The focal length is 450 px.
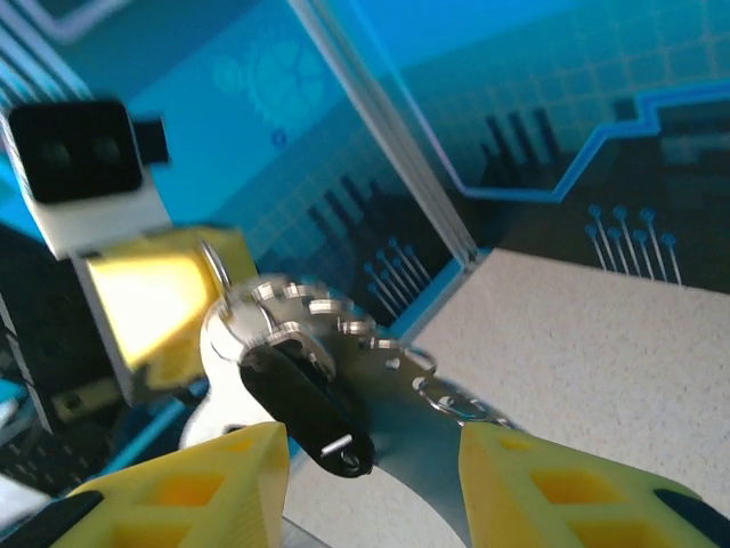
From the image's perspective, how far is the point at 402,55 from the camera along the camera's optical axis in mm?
687

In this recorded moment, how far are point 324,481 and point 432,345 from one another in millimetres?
297

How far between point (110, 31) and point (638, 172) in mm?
716

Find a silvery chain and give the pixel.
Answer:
(314,312)

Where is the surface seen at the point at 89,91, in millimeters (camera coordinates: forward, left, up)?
(609, 382, 257)

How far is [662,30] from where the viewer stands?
1.340 ft

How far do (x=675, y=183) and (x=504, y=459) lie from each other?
566mm

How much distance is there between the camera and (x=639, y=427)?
51.5 centimetres

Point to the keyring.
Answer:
(422, 451)

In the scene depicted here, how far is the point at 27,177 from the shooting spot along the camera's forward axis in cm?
17.2

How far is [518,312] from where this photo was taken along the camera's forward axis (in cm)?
75.3

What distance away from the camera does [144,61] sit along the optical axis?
0.633 metres

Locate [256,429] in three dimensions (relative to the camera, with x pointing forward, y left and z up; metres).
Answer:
(0.085, 0.021, -0.029)

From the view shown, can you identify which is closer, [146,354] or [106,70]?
[146,354]

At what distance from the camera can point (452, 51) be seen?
0.609 metres

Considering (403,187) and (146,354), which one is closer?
(146,354)

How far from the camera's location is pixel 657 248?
0.595 meters

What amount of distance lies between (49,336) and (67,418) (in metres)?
0.035
